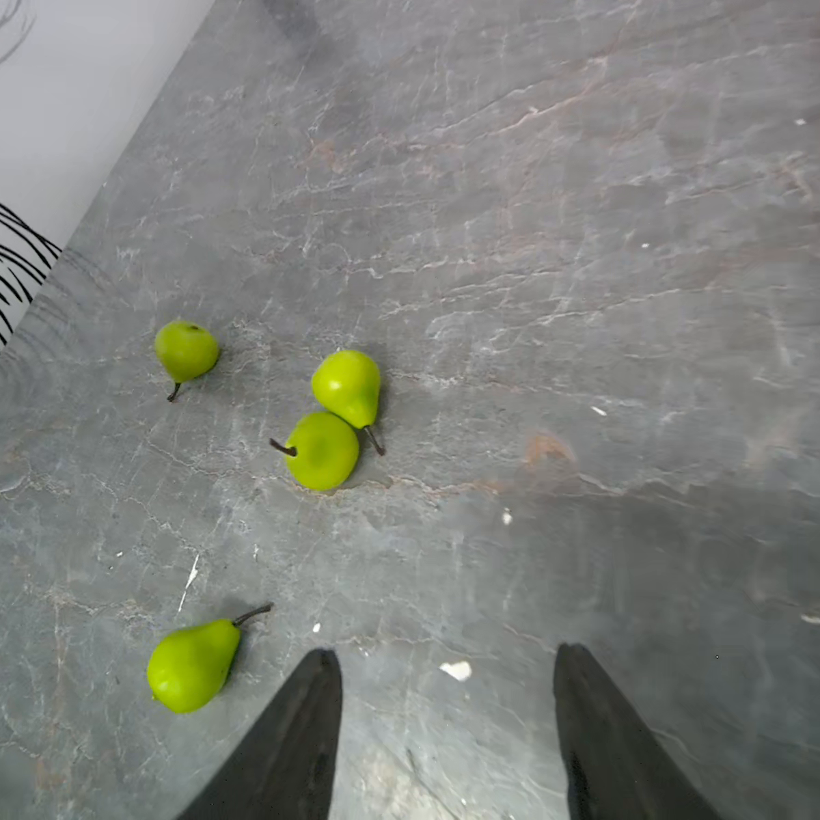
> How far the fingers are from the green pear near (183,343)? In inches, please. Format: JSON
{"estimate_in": 9.2}
